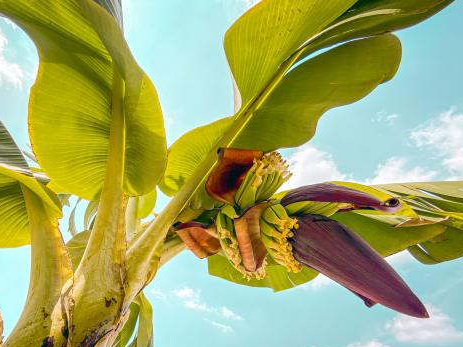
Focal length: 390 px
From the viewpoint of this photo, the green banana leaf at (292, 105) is 33.8 inches away.
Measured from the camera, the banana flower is 27.0 inches away.
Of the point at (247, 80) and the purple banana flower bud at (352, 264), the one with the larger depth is the point at (247, 80).
